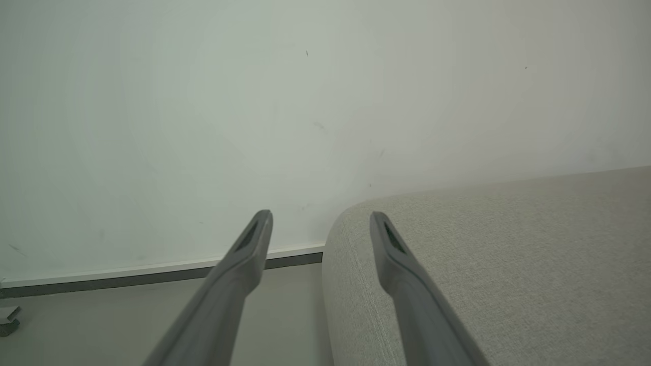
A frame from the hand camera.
> Let me know the depth of the spot at 594,150.
0.718 m
> Can you tell how far the spot at 92,299 is from the camera?
0.706 m
> Is the gap between the camera and the spot at 208,59 smaller than 0.3 m? Return a boolean.
false
> camera to the spot at 152,287 longer than camera to the spot at 517,194? Return a boolean.
true
